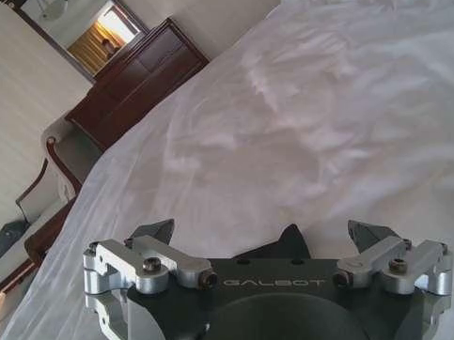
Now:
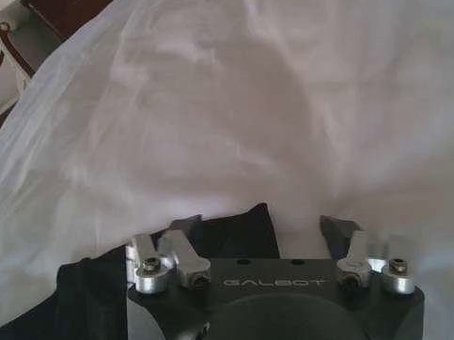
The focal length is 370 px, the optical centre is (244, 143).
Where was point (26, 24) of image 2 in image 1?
[69, 136]
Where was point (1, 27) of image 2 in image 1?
[48, 141]
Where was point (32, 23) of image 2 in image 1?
[74, 135]
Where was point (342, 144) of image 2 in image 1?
[342, 185]
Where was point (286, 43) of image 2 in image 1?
[300, 128]
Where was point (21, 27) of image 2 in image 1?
[64, 139]
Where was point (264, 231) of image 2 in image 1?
[300, 242]
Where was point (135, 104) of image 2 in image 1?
[193, 184]
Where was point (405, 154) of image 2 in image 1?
[378, 183]
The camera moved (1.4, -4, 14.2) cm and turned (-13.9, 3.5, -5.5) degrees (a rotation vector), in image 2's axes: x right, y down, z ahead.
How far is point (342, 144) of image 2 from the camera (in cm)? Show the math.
Same point in image 1: (342, 185)
Lens distortion: small
Without the rotation = (342, 185) rotated by (13.9, -3.5, 5.5) degrees = (318, 103)
Parallax in y = 103 - 144 = -41 px
Pixels from centre = 103 - 143 = -40 px
Depth = (focal length × move down - pixels from centre × move ahead) / parallax = (370 × (-4) - (-40) × 14.2) / (-41) = (-1480 - (-568)) / (-41) = -912 / (-41) = 22.2 cm
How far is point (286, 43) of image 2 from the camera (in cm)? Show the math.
Same point in image 1: (300, 128)
Lens distortion: small
Without the rotation = (300, 128) rotated by (13.9, -3.5, 5.5) degrees = (284, 41)
Parallax in x = 284 - 286 = -2 px, too small to triangulate
Estimated depth ≈ 33.7 cm
